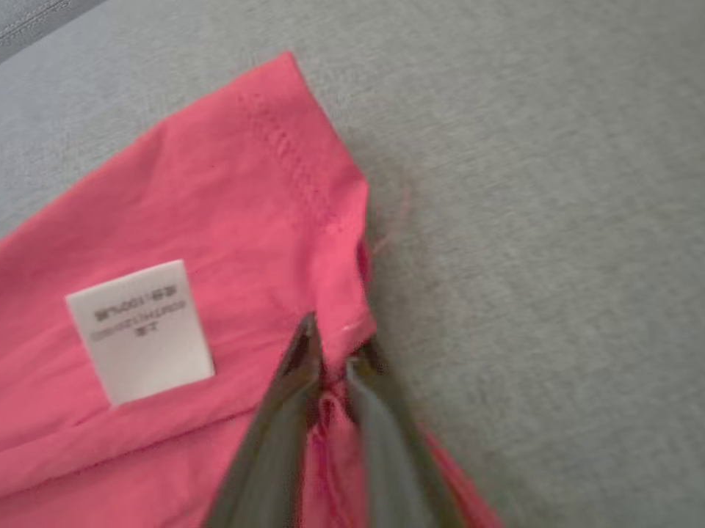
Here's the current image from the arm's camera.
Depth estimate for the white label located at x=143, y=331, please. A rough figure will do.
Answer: 9 cm
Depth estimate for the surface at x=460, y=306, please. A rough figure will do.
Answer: 10 cm
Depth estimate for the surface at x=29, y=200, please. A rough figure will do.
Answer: 14 cm
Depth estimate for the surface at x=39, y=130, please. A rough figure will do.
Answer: 16 cm
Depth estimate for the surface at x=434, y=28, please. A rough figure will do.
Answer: 14 cm
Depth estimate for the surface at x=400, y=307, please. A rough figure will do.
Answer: 10 cm
